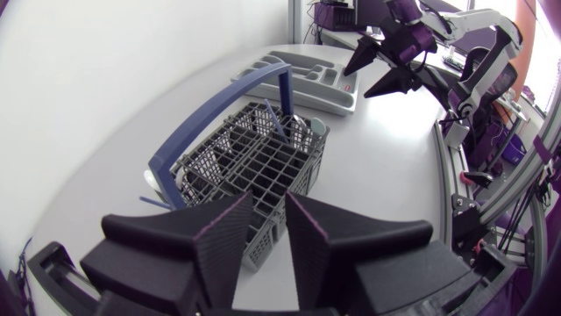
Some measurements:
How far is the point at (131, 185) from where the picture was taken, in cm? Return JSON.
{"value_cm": 35.8}
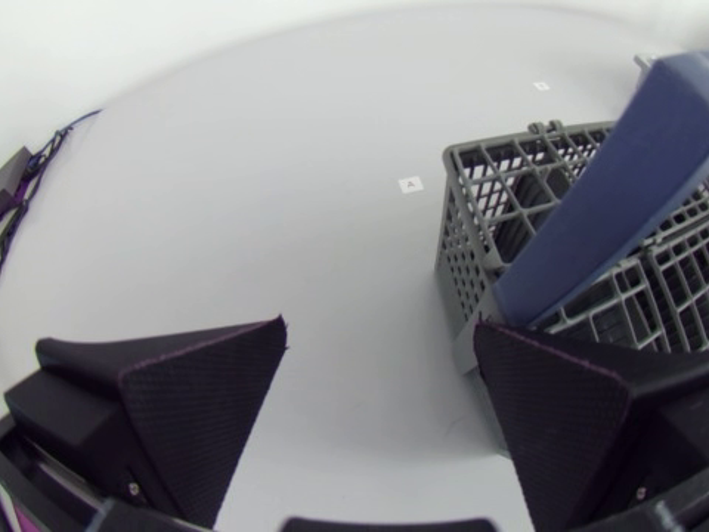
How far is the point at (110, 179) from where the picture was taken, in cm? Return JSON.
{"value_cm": 34.2}
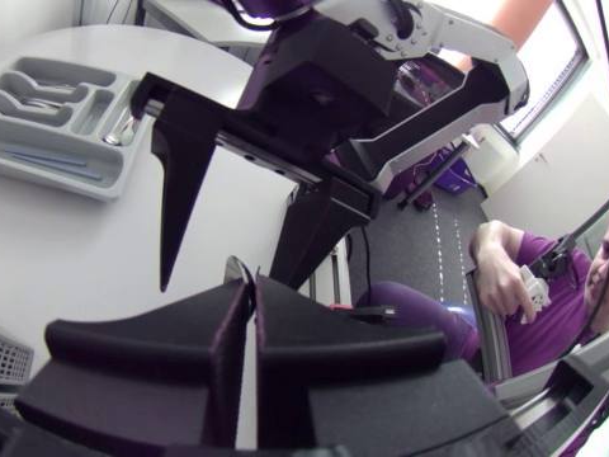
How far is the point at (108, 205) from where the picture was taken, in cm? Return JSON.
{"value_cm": 32.8}
